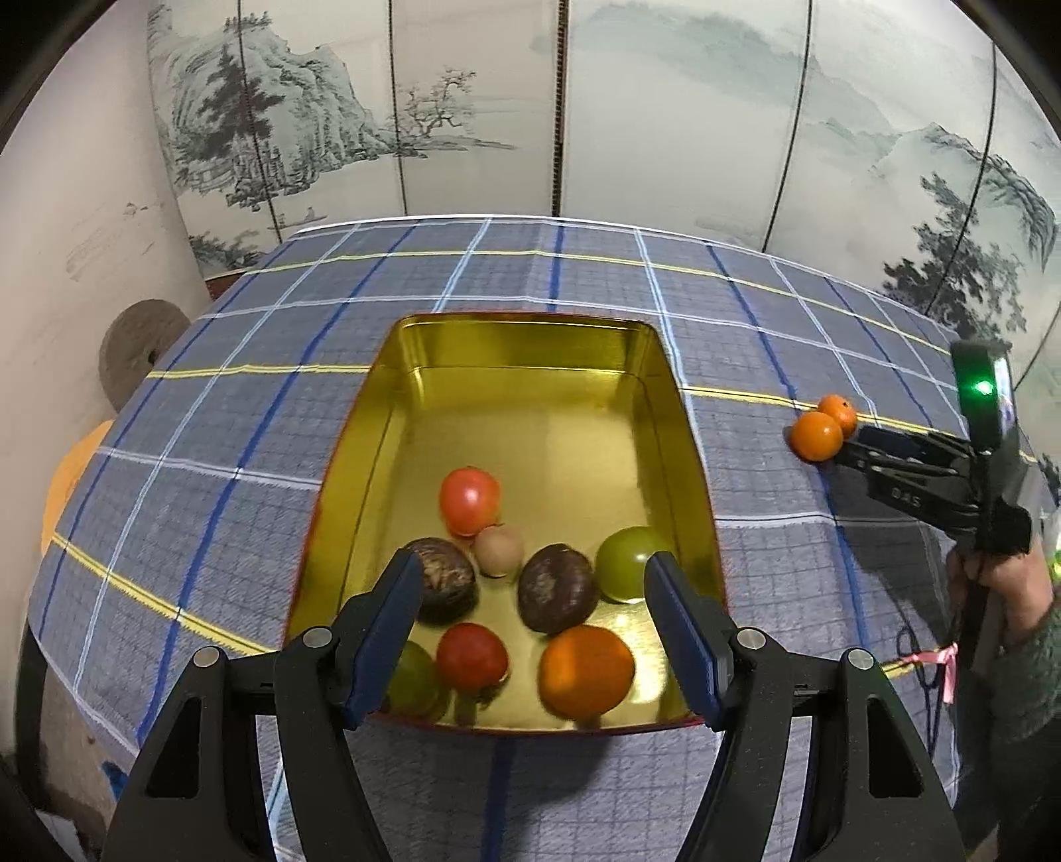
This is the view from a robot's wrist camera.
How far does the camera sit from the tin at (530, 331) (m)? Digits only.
0.268
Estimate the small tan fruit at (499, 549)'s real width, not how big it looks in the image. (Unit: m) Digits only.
0.023
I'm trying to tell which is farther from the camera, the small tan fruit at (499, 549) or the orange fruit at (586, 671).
small tan fruit
